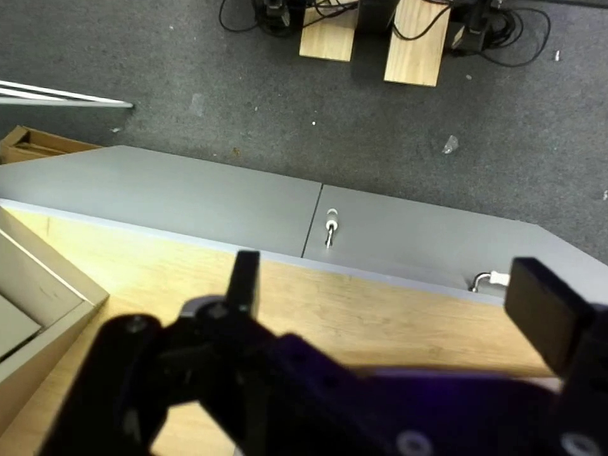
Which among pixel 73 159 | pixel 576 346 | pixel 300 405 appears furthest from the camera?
pixel 73 159

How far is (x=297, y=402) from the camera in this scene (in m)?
0.08

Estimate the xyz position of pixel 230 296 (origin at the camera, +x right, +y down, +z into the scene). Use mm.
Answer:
(-20, 19, 126)

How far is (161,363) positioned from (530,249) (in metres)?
0.98

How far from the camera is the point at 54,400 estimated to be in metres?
0.66

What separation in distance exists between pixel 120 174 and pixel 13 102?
0.27 meters

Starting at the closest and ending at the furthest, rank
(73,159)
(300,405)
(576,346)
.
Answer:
(300,405), (576,346), (73,159)

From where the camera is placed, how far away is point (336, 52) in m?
1.29

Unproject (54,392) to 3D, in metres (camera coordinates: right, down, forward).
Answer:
(-0.362, 0.239, 0.660)

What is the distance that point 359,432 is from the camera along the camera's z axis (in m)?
0.07

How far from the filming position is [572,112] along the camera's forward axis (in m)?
1.31

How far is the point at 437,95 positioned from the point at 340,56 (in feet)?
0.99

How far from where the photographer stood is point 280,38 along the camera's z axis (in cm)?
135.9

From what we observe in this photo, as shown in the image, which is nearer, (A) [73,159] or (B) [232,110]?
(A) [73,159]

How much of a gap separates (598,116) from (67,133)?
5.229 ft

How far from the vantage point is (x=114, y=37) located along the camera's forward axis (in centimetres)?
141.0

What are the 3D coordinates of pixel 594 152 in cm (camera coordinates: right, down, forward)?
(80.9, -21.0, 132.9)

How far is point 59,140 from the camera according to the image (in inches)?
57.87

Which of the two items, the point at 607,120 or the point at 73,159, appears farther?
the point at 607,120

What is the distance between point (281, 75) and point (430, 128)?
466 millimetres

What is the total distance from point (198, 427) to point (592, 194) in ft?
4.11

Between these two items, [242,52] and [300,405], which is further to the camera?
[242,52]

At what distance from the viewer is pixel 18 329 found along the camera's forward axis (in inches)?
18.15
